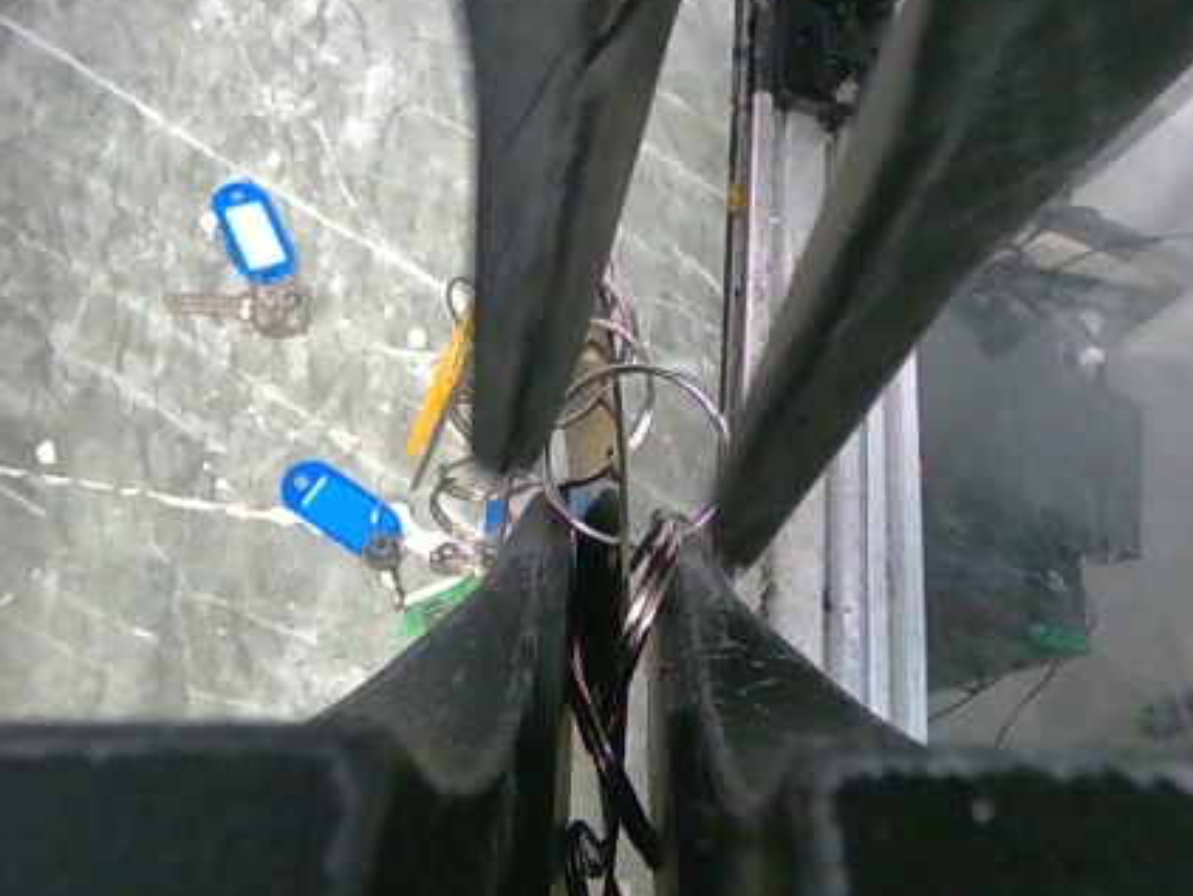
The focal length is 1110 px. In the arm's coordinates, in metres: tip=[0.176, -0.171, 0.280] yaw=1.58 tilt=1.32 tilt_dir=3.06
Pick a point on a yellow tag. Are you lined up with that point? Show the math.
Yellow tag: at (422, 442)
Going straight down, the gripper lands at: (639, 534)
Offset right in the picture ~ -0.002 m
Offset up in the picture ~ 0.120 m
Picture right, in the arm's axes = (cos(yaw), sin(yaw)) = (cos(1.58), sin(1.58)) = (-0.009, 1.000)
Picture up, in the arm's axes = (-sin(yaw), cos(yaw)) = (-1.000, -0.009)
Move = offset right * picture right + offset up * picture up = -0.002 * (-0.009, 1.000) + 0.120 * (-1.000, -0.009) = (-0.120, -0.003) m
Target = tip + move = (0.176, -0.171) + (-0.120, -0.003) = (0.056, -0.174) m
Distance to move = sqrt((-0.120)**2 + (-0.003)**2) = 0.120 m
Lined up (within 0.02 m)? 0.120 >= 0.02, so no
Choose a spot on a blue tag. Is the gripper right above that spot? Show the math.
Blue tag: at (346, 513)
Going straight down, the gripper lands at: (639, 534)
Offset right in the picture ~ -0.027 m
Offset up in the picture ~ 0.087 m
Picture right, in the arm's axes = (cos(yaw), sin(yaw)) = (cos(1.58), sin(1.58)) = (-0.009, 1.000)
Picture up, in the arm's axes = (-sin(yaw), cos(yaw)) = (-1.000, -0.009)
Move = offset right * picture right + offset up * picture up = -0.027 * (-0.009, 1.000) + 0.087 * (-1.000, -0.009) = (-0.087, -0.028) m
Target = tip + move = (0.176, -0.171) + (-0.087, -0.028) = (0.089, -0.199) m
Distance to move = sqrt((-0.087)**2 + (-0.028)**2) = 0.091 m
Lined up (within 0.02 m)? 0.091 >= 0.02, so no
